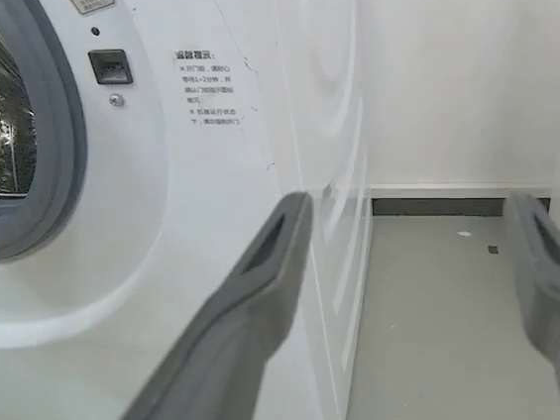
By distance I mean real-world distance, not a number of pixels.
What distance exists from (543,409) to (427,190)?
44.7 centimetres

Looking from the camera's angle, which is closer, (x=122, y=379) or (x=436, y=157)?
(x=122, y=379)

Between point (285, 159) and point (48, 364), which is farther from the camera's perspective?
point (48, 364)

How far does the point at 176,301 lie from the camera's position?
1.369 feet

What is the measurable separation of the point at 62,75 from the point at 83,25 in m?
0.042

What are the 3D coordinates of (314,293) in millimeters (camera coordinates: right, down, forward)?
(31, 73, 438)

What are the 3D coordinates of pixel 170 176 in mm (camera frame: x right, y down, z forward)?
(-69, -23, 346)

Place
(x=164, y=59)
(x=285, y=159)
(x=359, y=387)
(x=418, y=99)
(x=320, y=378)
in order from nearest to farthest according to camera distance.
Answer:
1. (x=164, y=59)
2. (x=285, y=159)
3. (x=320, y=378)
4. (x=359, y=387)
5. (x=418, y=99)

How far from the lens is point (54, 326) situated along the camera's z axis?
489 millimetres

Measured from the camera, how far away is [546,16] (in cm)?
65.7

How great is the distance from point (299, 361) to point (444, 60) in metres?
0.547

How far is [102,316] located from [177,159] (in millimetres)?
183

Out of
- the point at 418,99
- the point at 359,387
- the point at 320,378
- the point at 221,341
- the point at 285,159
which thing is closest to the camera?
the point at 221,341

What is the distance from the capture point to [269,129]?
0.310 meters

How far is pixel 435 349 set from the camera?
2.223 ft

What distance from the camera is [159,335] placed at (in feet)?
1.465

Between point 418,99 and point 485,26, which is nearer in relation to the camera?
point 485,26

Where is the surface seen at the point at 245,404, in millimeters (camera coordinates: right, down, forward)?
(-5, 29, 78)

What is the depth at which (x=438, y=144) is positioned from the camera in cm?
83.7

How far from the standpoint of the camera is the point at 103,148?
373 mm

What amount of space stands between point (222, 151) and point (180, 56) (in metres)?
0.062

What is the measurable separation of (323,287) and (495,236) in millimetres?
509

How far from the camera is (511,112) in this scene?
29.91 inches
